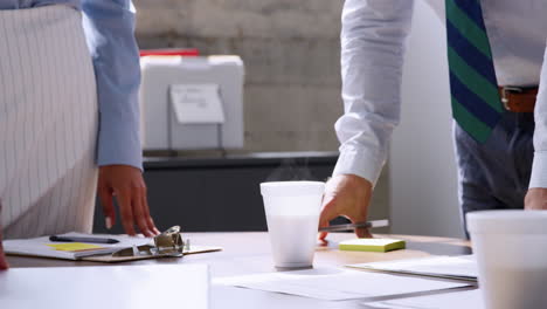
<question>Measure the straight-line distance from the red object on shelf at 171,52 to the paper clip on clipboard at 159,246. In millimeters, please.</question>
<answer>roughly 1909 mm</answer>
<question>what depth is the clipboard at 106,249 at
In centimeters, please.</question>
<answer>roughly 152.3 cm</answer>
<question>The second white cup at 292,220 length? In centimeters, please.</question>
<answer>roughly 9.8 cm</answer>
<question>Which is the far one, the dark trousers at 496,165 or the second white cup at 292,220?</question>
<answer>the dark trousers</answer>
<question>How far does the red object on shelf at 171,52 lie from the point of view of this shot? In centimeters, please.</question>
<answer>roughly 337.9 cm</answer>
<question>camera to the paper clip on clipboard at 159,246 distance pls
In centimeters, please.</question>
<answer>roughly 151.6 cm</answer>
